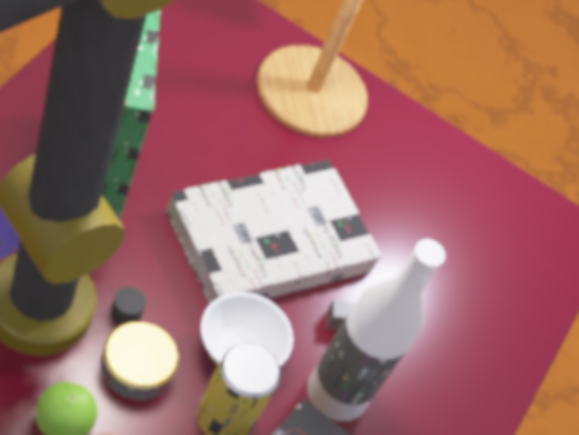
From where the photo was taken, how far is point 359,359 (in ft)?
4.554

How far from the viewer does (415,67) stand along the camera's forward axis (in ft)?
9.259

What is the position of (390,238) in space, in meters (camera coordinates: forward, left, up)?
(1.674, -0.132, -0.027)

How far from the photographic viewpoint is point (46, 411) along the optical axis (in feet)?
4.398

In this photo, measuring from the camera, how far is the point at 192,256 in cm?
155.8

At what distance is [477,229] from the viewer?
1.725m

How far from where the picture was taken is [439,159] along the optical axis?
178.0 cm

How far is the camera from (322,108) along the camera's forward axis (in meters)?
1.754

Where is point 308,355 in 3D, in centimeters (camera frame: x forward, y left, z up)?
(153.2, -2.2, -16.6)

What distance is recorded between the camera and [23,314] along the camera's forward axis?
141.3 cm

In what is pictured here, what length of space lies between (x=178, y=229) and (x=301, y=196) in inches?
6.49

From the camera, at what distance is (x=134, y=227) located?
5.150ft

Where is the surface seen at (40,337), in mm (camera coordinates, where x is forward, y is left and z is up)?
(1406, 274, -131)
